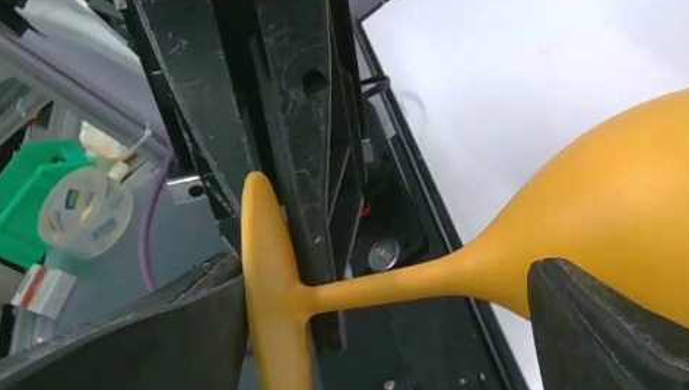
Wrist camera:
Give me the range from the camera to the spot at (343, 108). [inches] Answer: Depth: 8.7 inches.
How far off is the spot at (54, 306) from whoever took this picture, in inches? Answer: 32.0 inches, roughly.
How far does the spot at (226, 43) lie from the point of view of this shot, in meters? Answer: It's about 0.196 meters away.
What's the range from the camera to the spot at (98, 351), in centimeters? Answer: The spot at (98, 351) sits about 8.8 centimeters away.
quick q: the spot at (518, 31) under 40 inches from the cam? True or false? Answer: true
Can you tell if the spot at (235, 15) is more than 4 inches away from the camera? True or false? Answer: true
